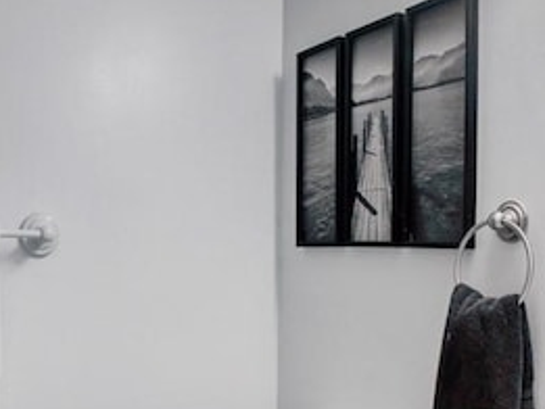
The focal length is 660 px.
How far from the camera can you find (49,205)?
5.24 feet

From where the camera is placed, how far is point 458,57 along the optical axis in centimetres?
141

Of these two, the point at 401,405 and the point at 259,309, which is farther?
the point at 259,309

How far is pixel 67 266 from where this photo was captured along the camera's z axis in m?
1.61

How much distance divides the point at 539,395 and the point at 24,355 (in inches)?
44.7

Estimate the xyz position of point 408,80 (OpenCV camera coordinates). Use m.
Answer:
(0.30, -0.27, 1.53)

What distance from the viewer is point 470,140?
1364 millimetres

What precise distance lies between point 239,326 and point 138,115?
648 millimetres

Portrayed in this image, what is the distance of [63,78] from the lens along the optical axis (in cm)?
164

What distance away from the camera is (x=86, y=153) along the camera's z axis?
1.66 metres

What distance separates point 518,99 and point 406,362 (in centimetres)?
60

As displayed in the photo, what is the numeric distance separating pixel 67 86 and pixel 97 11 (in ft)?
0.69

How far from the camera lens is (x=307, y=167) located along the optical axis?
1.84 m

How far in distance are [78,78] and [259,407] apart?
104 centimetres

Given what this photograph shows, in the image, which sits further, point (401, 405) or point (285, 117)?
point (285, 117)

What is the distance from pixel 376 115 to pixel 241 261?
57 centimetres

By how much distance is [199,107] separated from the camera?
1836 mm

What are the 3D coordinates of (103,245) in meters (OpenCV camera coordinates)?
(-0.44, 0.11, 1.66)

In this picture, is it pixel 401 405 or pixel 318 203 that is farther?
pixel 318 203

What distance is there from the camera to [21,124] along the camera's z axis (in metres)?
1.57

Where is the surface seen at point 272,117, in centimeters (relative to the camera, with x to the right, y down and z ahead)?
(-1, -25, 197)
